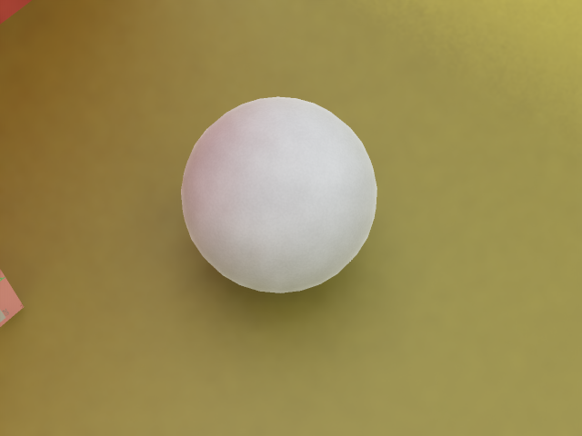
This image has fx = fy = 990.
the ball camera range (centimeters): 31
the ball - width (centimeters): 7
